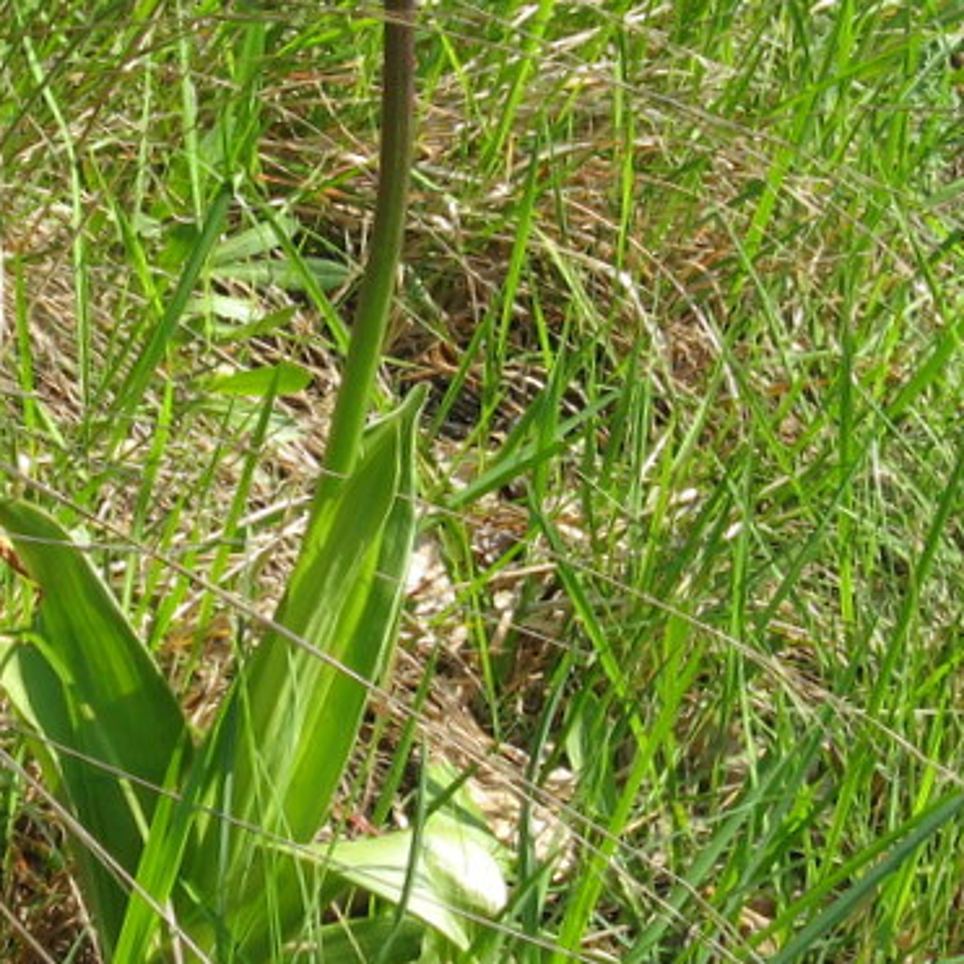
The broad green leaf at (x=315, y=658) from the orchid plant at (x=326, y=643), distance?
about 0.8 centimeters
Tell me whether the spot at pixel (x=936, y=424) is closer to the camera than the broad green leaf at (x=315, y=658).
no
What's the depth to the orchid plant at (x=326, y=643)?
about 95.0 centimeters
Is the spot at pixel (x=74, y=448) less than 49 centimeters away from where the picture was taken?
no
